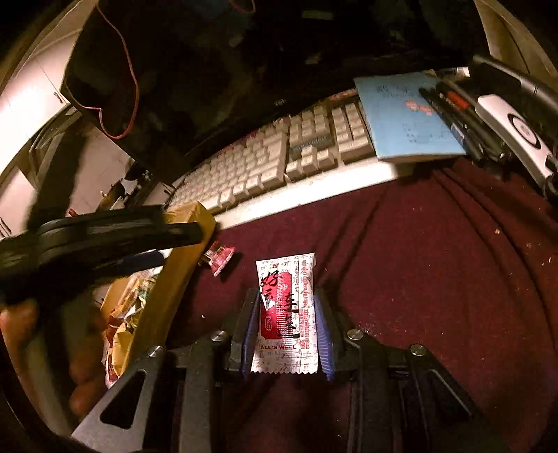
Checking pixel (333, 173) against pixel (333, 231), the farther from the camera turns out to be pixel (333, 173).
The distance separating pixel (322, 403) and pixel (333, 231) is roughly 13.0 centimetres.
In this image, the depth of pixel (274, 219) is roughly 22.9 centimetres.
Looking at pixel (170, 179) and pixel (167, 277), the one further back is pixel (170, 179).
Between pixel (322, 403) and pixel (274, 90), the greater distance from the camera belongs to pixel (274, 90).
